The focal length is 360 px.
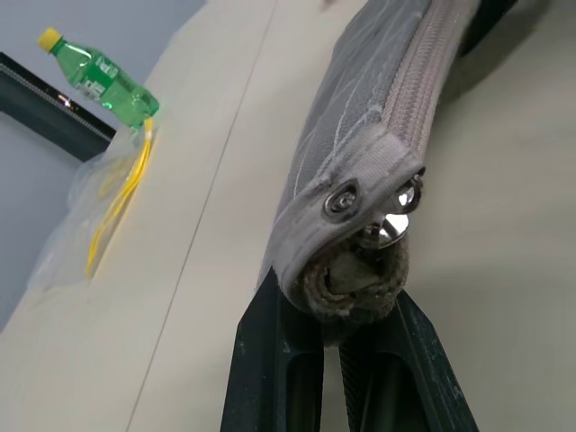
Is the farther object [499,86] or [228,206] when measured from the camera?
[228,206]

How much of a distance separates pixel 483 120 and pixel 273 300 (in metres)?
0.127

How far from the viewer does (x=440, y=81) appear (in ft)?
0.251

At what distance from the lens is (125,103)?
1.681 feet

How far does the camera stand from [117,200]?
0.409 metres

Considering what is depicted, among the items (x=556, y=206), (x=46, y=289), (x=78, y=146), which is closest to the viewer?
(x=556, y=206)

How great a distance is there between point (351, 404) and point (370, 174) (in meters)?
0.046

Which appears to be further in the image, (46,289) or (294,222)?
(46,289)

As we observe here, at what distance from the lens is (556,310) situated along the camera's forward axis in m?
0.098

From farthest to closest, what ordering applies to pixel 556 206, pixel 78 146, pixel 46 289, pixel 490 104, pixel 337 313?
pixel 78 146 → pixel 46 289 → pixel 490 104 → pixel 556 206 → pixel 337 313

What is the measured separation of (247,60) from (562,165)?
1.146ft

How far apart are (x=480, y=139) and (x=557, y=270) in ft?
0.204

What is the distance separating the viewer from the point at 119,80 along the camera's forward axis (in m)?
0.500

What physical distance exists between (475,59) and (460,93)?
20 millimetres

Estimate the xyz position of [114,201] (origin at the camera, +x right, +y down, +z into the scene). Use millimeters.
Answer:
(-197, -20, 405)

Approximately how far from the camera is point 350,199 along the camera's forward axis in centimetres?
6.0

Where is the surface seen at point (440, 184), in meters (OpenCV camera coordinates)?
(0.062, -0.014, 0.145)

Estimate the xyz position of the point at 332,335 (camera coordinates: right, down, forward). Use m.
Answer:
(0.008, 0.022, 0.068)

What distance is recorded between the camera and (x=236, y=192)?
0.846 feet

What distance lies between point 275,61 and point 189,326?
0.251m

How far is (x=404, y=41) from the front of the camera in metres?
0.079

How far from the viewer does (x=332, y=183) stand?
0.212ft

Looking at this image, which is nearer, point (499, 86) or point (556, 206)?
point (556, 206)
